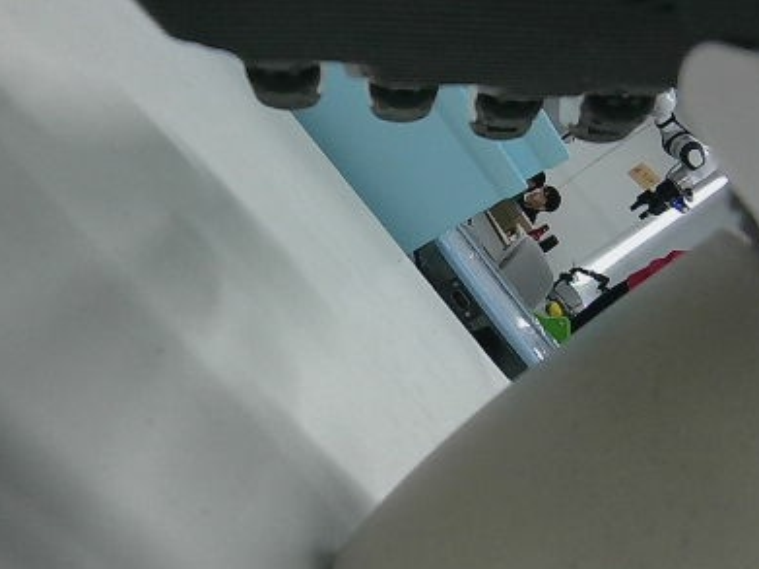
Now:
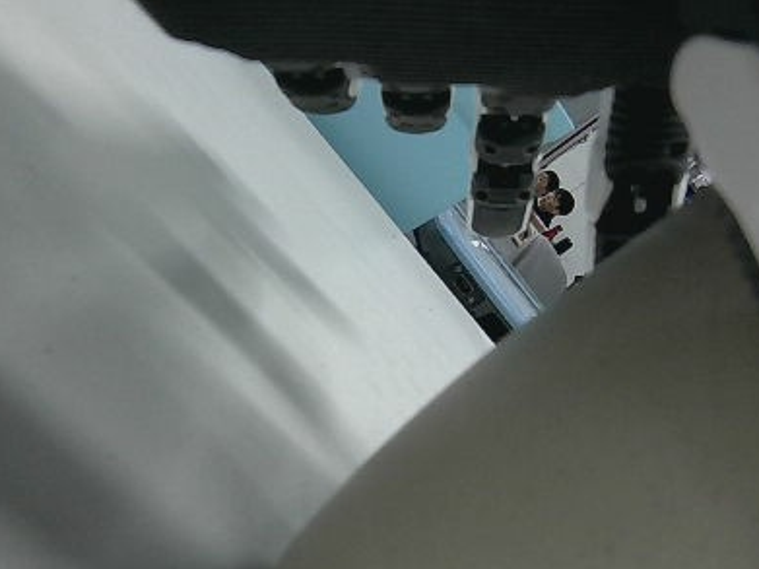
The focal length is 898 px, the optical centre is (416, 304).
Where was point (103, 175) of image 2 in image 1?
[162, 235]
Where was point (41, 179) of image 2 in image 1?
[117, 248]
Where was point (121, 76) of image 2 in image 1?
[165, 131]
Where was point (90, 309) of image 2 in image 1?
[166, 368]
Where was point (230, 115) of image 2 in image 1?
[253, 154]
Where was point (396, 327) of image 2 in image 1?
[405, 351]
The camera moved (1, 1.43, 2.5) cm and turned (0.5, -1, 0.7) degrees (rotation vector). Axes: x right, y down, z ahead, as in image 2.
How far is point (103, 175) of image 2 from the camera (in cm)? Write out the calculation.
Match in image 1: (162, 235)
Lens distortion: small
Without the rotation = (162, 235) rotated by (-0.5, 1, -0.7) degrees = (178, 246)
Shift in x = 178 - 103 = 75 px
Pixels from centre = 178 - 416 = -238 px
Depth = (focal length * move right - pixels from centre * move ahead) / shift = (898 * 1 - (-238) * 2.5) / 75 = (898 - (-595)) / 75 = 1493 / 75 = 19.9 cm
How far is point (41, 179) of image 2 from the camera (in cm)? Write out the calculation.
Match in image 1: (117, 248)
Lens distortion: small
Without the rotation = (117, 248) rotated by (-0.5, 1, -0.7) degrees = (134, 260)
Shift in x = 134 - 41 = 93 px
Pixels from centre = 134 - 416 = -282 px
Depth = (focal length * move right - pixels from centre * move ahead) / shift = (898 * 1 - (-282) * 2.5) / 93 = (898 - (-705)) / 93 = 1603 / 93 = 17.2 cm
